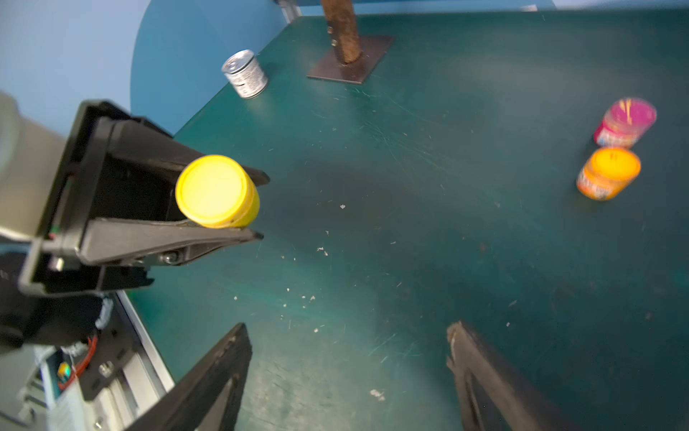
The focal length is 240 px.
(1) Which horizontal direction, as seen in the wrist camera image, should the small yellow paint jar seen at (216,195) be moved so it's aligned with the gripper?
Solution: right
(2) If the small yellow paint jar seen at (216,195) had to go to where the yellow lid seen at (615,163) is, what would the move be in the camera's left/right, up/down and forward/back directions? [centimeters] Use signs: + is left and up and forward.
Solution: (-31.4, 3.0, 11.7)
